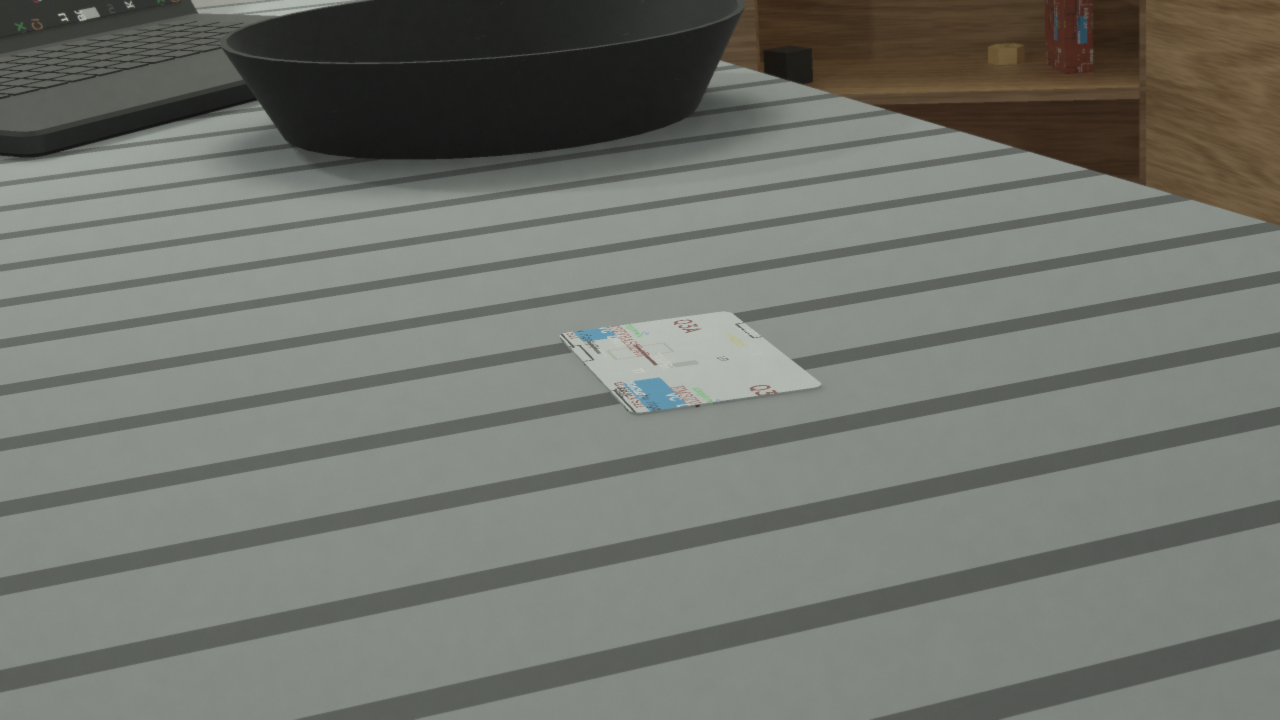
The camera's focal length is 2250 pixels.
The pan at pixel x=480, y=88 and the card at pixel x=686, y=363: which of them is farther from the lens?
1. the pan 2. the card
1
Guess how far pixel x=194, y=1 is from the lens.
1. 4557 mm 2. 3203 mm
1
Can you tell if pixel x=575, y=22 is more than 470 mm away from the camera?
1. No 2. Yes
2
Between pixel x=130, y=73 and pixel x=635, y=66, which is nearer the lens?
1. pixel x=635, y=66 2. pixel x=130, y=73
1
